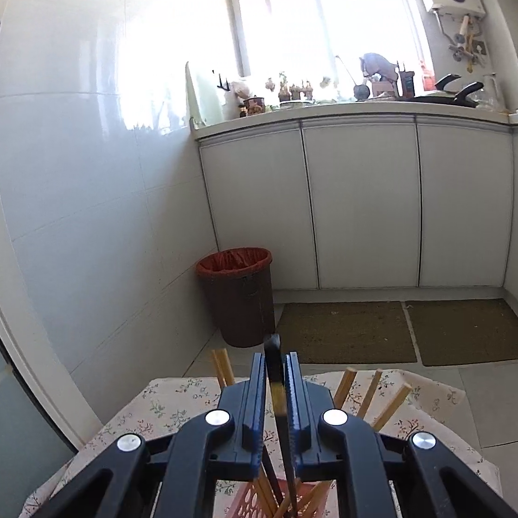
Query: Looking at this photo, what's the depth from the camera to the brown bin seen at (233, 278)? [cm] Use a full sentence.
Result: Looking through the camera, the brown bin seen at (233, 278) is about 86.2cm away.
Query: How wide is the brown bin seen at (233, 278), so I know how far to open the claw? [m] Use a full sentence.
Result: To fit around the brown bin seen at (233, 278), the fingers should spread 0.222m.
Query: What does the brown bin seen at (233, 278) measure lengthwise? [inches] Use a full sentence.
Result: The span of the brown bin seen at (233, 278) along its longest direction is 14.4in.
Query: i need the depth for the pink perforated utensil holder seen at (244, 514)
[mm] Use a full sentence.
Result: The camera is separated from the pink perforated utensil holder seen at (244, 514) by 193mm.
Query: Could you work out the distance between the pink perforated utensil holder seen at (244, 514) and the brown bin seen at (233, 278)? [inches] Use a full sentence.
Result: A straight line from the pink perforated utensil holder seen at (244, 514) to the brown bin seen at (233, 278) would be 28.2in long.
